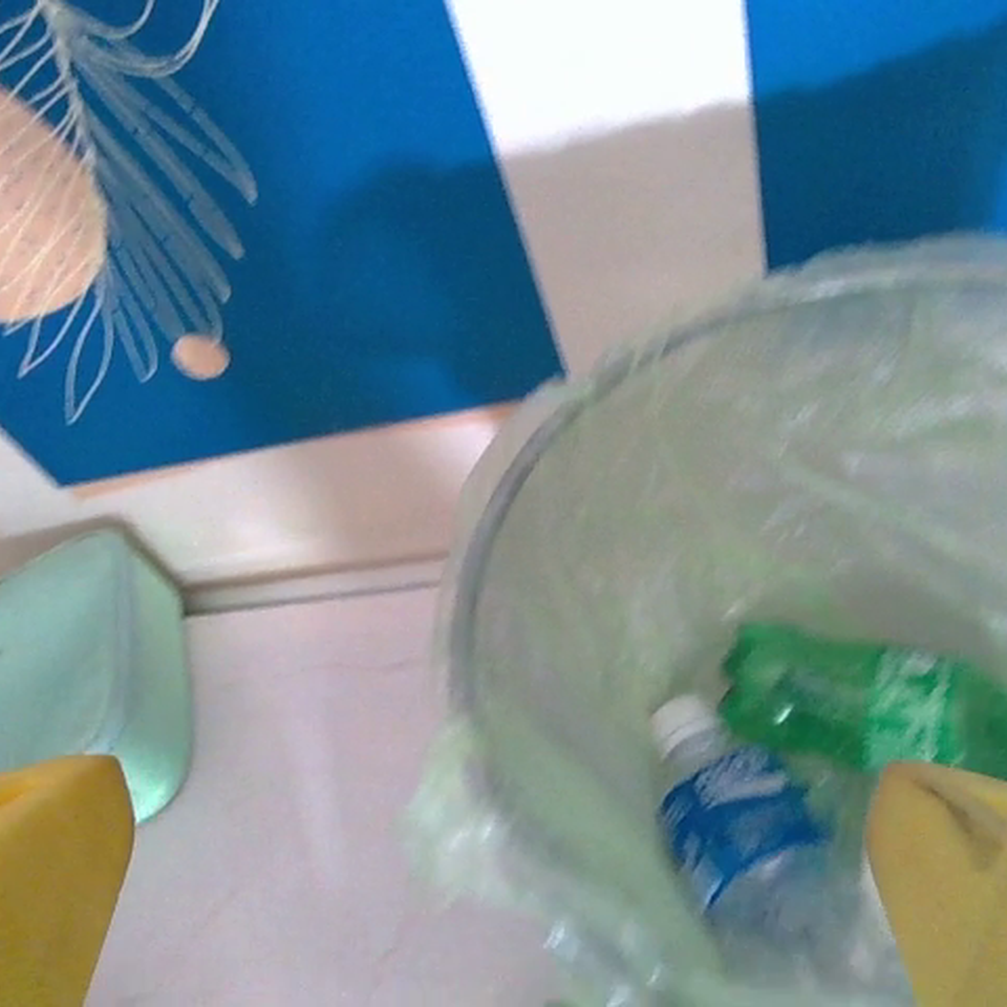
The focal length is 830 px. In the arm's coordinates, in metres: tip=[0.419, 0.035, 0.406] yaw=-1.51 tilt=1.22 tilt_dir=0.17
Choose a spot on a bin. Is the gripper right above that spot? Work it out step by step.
Bin: pixel (489, 550)
Spot straight below the gripper: (646, 1001)
Error right in the image ≈ -0.035 m
Error up in the image ≈ 0.127 m
Image right, in the arm's axes = (cos(yaw), sin(yaw)) = (cos(-1.51), sin(-1.51)) = (0.061, -0.998)
Image up, in the arm's axes = (-sin(yaw), cos(yaw)) = (0.998, 0.061)
Move = error right · image right + error up · image up = -0.035 · (0.061, -0.998) + 0.127 · (0.998, 0.061) = (0.125, 0.043) m
Target = tip + move = (0.419, 0.035) + (0.125, 0.043) = (0.544, 0.078) m
Length of the move = √(0.125² + 0.043²) = 0.132 m
Lined up (within 0.02 m)? 0.132 ≥ 0.02, so no
